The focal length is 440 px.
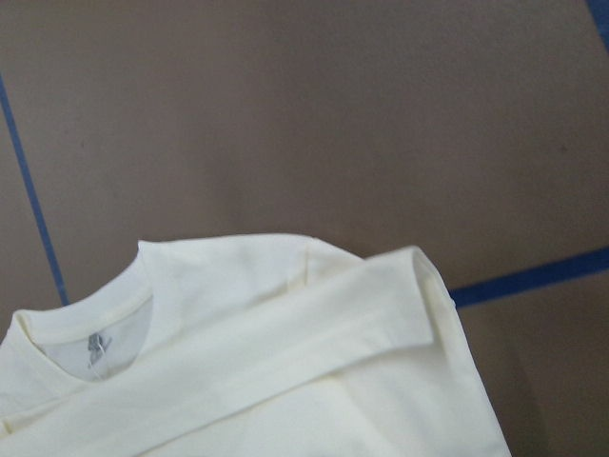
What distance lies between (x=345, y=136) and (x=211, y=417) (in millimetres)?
200

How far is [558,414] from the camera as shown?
0.672 feet

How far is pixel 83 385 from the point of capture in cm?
35.2

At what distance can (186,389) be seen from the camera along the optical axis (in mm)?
299

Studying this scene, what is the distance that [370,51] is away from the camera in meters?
0.233

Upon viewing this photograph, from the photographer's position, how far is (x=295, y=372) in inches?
10.11

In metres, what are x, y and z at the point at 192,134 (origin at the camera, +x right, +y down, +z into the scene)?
(-0.074, -0.061, 0.290)

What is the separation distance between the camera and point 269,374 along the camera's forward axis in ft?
0.869

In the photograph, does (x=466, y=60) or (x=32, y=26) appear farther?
(x=32, y=26)

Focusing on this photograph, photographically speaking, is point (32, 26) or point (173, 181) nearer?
point (173, 181)

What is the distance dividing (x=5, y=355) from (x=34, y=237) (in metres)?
0.116

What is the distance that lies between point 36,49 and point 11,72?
0.037 metres

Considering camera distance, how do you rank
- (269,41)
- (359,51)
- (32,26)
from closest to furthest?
(359,51), (269,41), (32,26)

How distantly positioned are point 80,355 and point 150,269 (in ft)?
0.354

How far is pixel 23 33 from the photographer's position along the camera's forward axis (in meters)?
0.361

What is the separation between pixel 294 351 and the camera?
0.840 ft

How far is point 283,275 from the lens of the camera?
26.4 centimetres

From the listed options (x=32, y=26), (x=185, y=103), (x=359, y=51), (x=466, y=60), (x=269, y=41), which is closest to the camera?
(x=466, y=60)

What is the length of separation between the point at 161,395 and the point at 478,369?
215mm

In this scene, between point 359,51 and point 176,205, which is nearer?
point 359,51

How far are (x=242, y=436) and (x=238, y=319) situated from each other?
0.248 ft

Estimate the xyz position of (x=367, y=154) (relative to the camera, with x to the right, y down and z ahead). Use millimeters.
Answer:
(34, -39, 238)

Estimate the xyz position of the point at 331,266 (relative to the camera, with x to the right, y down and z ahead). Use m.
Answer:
(0.015, 0.022, 0.247)
